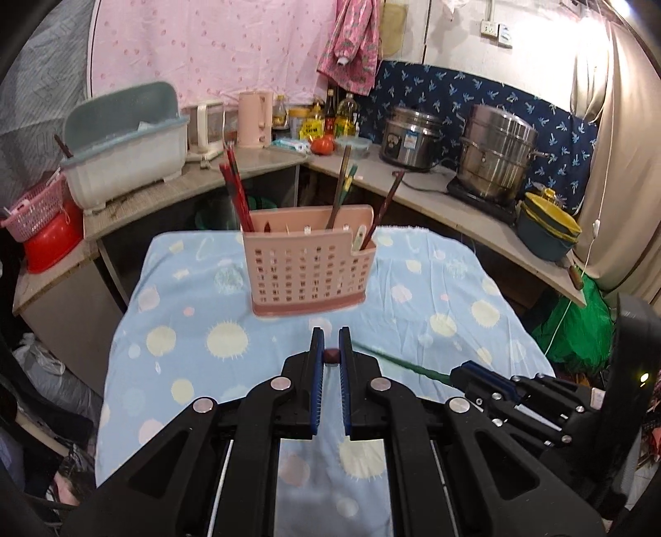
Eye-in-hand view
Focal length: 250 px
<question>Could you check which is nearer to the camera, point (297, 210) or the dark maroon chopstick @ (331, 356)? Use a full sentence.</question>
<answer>Of point (297, 210) and the dark maroon chopstick @ (331, 356), nearest the camera position is the dark maroon chopstick @ (331, 356).</answer>
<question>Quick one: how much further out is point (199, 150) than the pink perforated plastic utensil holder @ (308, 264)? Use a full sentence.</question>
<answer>Taking the pink perforated plastic utensil holder @ (308, 264) as the reference, point (199, 150) is farther away by 40.8 centimetres.</answer>
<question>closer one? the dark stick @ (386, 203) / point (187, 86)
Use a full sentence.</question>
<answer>Checking the dark stick @ (386, 203) against point (187, 86), the one with less depth is the dark stick @ (386, 203).</answer>
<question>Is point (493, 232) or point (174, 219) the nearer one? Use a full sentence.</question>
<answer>When point (493, 232) and point (174, 219) are compared by distance to the camera, the closer is point (493, 232).</answer>
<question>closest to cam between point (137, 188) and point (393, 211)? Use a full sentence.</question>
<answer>Comparing point (137, 188) and point (393, 211), the smaller distance from the camera belongs to point (137, 188).</answer>
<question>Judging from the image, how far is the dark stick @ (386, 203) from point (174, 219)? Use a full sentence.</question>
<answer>A string stretched from the dark stick @ (386, 203) to point (174, 219) would measure 89.0 centimetres.</answer>
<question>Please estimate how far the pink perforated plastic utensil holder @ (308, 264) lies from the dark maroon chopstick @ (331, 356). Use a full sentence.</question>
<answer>The dark maroon chopstick @ (331, 356) lies at a distance from the pink perforated plastic utensil holder @ (308, 264) of about 22.1 centimetres.</answer>
